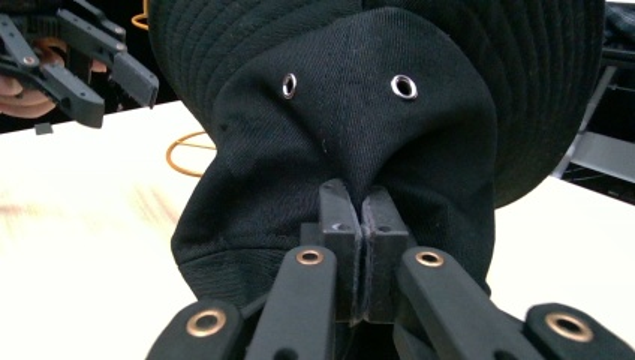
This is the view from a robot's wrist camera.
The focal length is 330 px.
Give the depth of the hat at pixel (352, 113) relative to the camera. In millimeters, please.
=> 92 mm.
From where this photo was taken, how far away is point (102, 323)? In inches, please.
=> 9.7 in.
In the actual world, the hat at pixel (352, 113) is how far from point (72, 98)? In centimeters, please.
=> 20.2 cm.
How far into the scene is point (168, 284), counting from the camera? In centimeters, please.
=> 27.9 cm.
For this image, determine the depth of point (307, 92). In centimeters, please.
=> 9.6 cm.
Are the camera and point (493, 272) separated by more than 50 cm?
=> Nope.
